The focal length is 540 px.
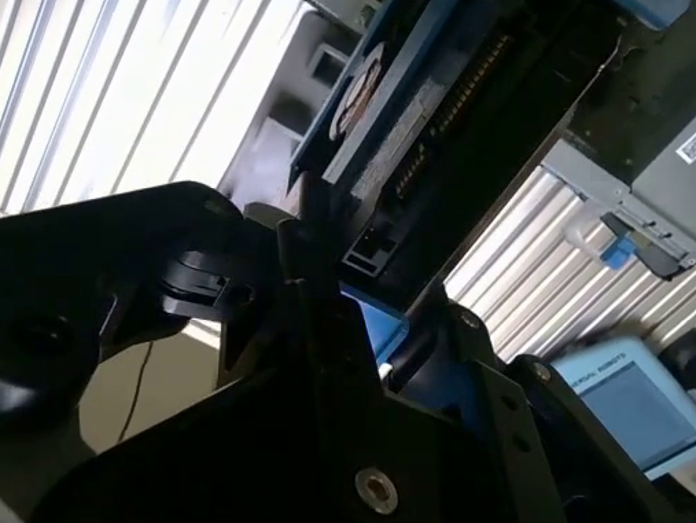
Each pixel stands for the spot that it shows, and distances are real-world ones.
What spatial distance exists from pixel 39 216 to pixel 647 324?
0.61 metres

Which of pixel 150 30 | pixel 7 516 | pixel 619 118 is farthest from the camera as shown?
pixel 150 30

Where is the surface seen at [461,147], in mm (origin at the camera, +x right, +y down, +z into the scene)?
(25, -25, 118)

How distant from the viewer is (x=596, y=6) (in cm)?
10.4

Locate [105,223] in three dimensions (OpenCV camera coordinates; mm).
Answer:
(-40, -6, 89)

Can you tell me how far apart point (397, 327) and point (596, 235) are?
0.27m

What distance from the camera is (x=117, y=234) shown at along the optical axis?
3.49 inches

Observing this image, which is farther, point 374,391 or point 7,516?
point 374,391

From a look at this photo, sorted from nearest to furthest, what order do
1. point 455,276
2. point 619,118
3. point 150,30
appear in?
point 619,118 → point 150,30 → point 455,276

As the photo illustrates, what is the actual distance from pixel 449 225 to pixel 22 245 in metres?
0.08

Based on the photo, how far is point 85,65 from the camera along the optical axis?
1.417 ft

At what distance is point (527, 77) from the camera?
111 millimetres

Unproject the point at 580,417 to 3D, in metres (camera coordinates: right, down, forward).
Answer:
(0.045, 0.030, 0.105)

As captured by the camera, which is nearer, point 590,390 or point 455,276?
point 455,276

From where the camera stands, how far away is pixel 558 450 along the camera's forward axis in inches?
4.08

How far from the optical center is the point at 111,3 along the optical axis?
0.41m

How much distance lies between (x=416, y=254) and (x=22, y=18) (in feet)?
1.43

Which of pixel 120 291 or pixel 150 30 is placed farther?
pixel 150 30

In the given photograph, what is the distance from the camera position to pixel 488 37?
110mm

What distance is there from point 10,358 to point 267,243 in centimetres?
5.7

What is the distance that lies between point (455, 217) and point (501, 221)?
15.87 inches

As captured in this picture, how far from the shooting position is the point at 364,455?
0.227ft

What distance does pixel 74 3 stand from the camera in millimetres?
408
